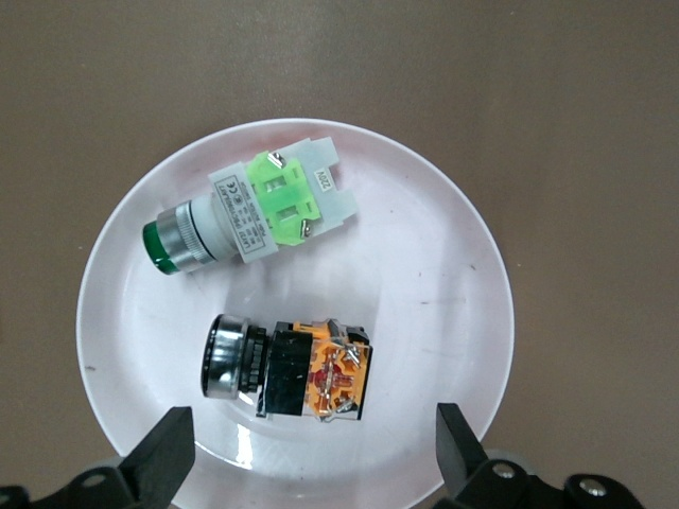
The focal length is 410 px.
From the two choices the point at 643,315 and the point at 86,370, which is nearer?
the point at 86,370

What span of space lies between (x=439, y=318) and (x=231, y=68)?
145 millimetres

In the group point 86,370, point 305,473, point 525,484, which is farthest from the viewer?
point 305,473

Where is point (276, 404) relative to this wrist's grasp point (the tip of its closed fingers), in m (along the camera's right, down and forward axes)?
(-0.016, -0.004, 0.000)

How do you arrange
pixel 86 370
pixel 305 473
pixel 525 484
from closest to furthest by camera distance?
pixel 525 484, pixel 86 370, pixel 305 473

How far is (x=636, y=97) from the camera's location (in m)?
0.18

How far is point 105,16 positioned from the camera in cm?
16.9

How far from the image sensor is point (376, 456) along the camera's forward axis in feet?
0.65

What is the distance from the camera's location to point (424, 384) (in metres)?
0.20

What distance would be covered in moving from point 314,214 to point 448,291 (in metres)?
0.08

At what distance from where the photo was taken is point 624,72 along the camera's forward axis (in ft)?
0.60

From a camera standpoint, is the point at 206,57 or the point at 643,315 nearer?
the point at 206,57

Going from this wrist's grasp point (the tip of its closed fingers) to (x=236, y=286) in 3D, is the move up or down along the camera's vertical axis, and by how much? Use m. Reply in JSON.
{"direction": "up", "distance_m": 0.050}

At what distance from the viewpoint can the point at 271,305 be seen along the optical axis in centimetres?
18.9

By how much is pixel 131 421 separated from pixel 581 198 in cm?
22.9

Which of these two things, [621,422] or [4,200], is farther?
[621,422]

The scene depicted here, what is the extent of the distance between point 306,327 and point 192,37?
0.13 meters

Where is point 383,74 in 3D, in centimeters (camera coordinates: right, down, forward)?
(1.8, -8.0, 17.8)

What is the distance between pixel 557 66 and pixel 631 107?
0.131 ft

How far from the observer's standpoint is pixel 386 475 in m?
0.20

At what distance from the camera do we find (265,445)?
19.5 cm

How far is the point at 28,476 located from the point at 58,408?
0.121 ft

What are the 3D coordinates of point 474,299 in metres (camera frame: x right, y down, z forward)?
(0.061, 0.019, 0.189)

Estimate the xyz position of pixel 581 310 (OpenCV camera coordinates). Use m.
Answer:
(0.115, 0.025, 0.196)

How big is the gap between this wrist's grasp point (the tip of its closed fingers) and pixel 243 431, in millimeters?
51

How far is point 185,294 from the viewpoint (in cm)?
18.5

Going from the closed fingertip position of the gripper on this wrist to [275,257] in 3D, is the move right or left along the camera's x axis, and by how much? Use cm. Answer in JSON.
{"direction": "left", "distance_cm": 2.0}
